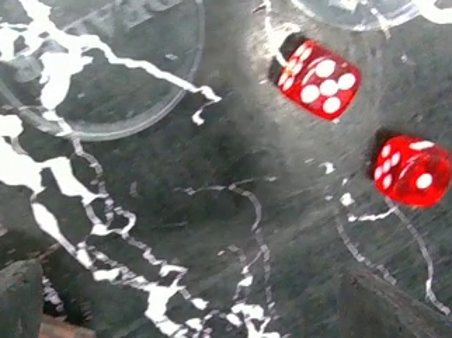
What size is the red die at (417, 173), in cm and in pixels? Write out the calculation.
True size ≈ 2.3 cm
Opposite edges: (375, 159), (448, 183)
Size in the image = √((448 - 375)² + (183 - 159)²) = 77 px
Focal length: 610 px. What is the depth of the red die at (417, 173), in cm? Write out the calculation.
Distance from the camera = focal length × true size / size in the image = 610 × 2.3 / 77 = 18.2 cm
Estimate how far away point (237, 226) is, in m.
0.20
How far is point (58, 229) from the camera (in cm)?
19.9
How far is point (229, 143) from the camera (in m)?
0.19
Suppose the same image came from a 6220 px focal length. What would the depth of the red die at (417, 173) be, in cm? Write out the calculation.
Distance from the camera = focal length × true size / size in the image = 6220 × 2.3 / 77 = 185.8 cm
